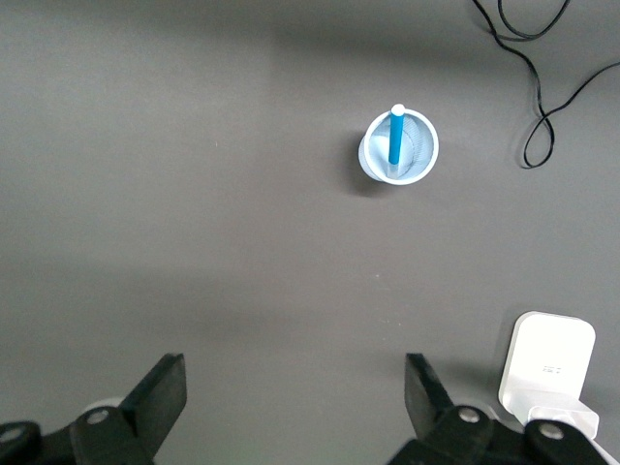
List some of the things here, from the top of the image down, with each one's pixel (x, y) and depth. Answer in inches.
- blue marker: [397, 112]; 16.8 in
- white cup: [419, 147]; 19.8 in
- white wireless charging stand: [548, 359]; 22.5 in

